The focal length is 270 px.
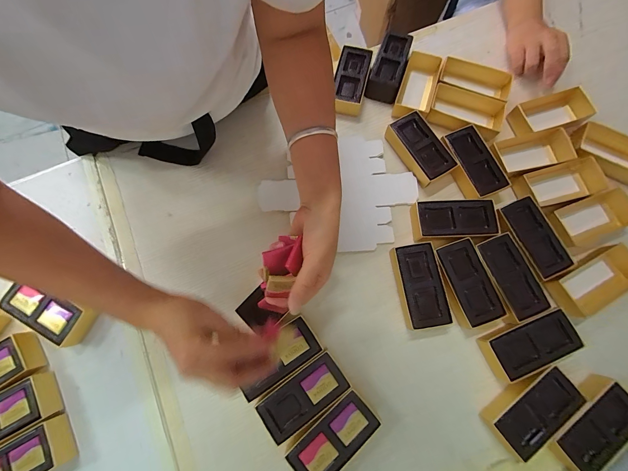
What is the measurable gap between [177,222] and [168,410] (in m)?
0.27

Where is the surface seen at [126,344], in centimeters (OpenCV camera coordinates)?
(-26.8, 15.6, 38.3)

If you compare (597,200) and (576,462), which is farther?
(597,200)

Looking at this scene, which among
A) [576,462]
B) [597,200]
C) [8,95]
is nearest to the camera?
[8,95]

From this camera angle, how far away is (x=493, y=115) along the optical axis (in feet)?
1.51

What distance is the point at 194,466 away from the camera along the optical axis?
13.65 inches

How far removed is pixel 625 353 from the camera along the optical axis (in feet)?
1.41

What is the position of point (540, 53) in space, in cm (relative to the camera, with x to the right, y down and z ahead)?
(37.4, -30.0, 44.4)

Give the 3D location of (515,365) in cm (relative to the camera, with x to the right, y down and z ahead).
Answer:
(26.2, 16.9, 34.9)

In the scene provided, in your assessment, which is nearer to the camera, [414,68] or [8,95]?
[8,95]

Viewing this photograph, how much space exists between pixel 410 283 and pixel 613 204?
0.35 metres

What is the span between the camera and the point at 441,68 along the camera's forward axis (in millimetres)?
460

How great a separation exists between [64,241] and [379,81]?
1.592 feet

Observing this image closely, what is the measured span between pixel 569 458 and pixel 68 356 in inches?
25.99

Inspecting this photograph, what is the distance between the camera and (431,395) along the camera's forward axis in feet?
1.21

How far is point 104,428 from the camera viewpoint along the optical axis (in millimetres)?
358

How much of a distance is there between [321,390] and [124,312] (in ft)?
0.79

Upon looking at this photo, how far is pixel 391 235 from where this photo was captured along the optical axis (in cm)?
41.3

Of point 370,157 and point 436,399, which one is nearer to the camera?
point 436,399

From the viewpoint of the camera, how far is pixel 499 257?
1.242 feet

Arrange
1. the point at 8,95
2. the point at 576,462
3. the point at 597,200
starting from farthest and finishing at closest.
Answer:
the point at 597,200, the point at 576,462, the point at 8,95

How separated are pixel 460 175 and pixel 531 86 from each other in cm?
23.0

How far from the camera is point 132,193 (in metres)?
0.44
